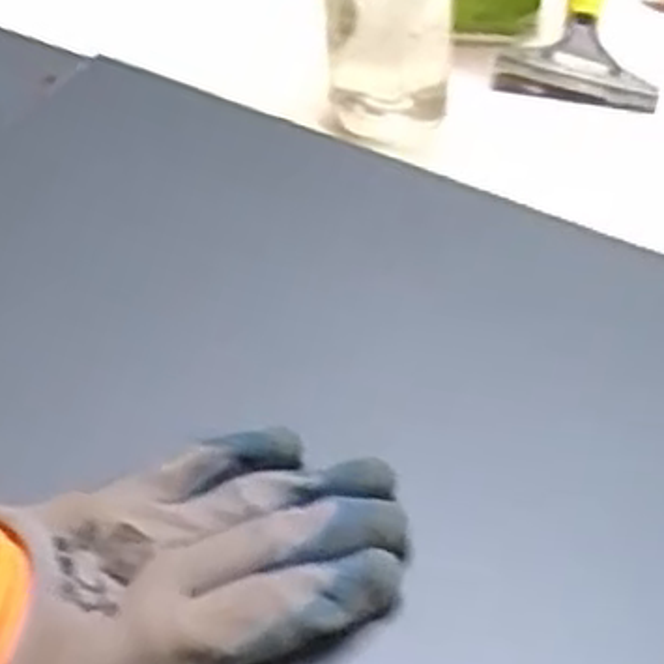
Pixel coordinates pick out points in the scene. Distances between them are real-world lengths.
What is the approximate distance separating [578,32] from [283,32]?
45.5cm

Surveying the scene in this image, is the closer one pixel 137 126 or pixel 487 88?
pixel 137 126

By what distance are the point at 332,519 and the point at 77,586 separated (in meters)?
0.088

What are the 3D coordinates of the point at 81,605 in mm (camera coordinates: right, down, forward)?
(-79, 86, 396)

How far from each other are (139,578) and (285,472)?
0.069m

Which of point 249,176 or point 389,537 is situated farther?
point 249,176

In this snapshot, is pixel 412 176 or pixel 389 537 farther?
pixel 412 176

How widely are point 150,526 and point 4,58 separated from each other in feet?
1.321

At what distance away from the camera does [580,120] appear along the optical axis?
748mm

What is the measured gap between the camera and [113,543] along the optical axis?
41.0 centimetres

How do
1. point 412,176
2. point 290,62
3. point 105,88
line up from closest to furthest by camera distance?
point 412,176 → point 105,88 → point 290,62

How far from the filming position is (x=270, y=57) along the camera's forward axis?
1211 millimetres

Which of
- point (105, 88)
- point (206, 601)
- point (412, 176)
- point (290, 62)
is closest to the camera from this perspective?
point (206, 601)

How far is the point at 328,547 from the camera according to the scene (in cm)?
42.2

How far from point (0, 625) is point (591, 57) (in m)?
0.519

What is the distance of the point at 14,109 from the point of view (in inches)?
26.46

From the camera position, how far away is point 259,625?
0.398m

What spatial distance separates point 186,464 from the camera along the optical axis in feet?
1.466

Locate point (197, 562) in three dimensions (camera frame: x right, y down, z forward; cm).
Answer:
(-4.5, 7.6, 41.5)

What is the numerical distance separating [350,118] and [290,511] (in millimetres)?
374

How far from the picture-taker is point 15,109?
67.4 cm

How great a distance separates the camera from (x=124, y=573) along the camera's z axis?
400 mm

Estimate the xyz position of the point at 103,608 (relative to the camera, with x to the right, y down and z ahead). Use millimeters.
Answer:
(-72, 87, 395)
